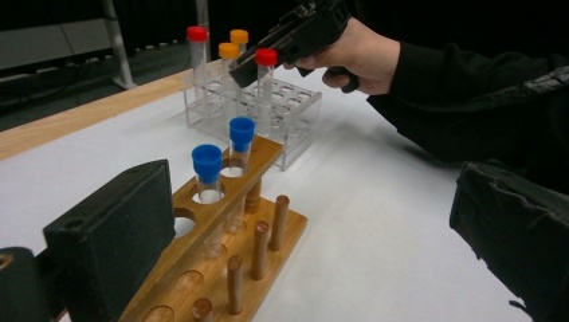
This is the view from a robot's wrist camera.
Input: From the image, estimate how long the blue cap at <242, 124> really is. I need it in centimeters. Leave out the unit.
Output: 2
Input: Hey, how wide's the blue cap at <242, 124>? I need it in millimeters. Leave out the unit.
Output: 14
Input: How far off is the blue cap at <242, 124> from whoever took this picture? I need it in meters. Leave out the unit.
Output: 0.19
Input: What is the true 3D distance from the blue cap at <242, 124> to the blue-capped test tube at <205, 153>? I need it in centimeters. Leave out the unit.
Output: 4
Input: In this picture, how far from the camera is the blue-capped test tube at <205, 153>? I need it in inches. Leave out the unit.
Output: 6
